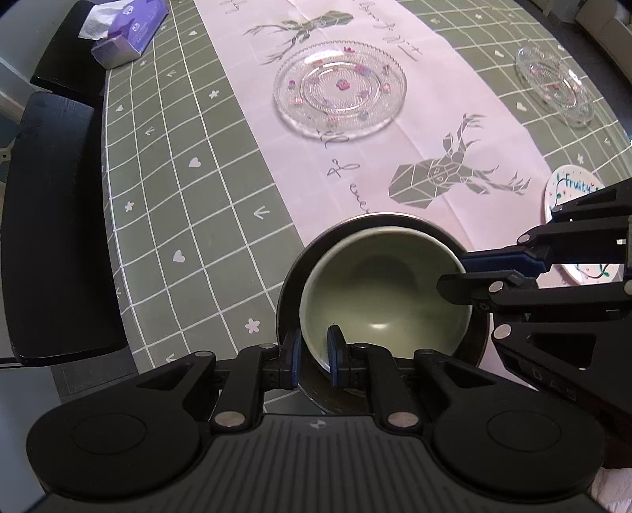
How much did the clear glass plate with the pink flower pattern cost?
The photo doesn't show what the plate cost, so I can't tell.
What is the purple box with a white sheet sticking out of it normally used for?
Dispensing tissues
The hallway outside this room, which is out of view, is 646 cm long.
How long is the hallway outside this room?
The hallway is 646 cm long.
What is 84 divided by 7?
12
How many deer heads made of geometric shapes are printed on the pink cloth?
There are two deer heads in view.
Using depth, how far is the dark metal bowl @ (290, 292) from the point at (286, 143) (mm)? Leave out the unit.
189
